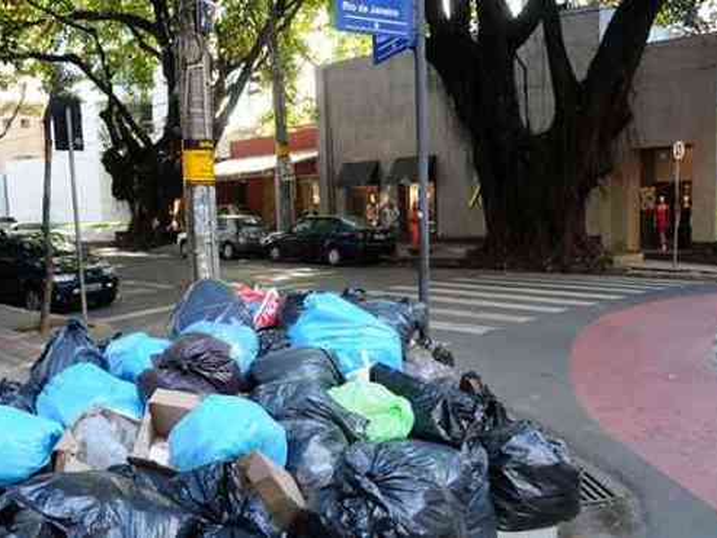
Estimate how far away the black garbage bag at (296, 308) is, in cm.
515.6
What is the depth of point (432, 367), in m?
4.80
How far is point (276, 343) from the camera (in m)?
4.79
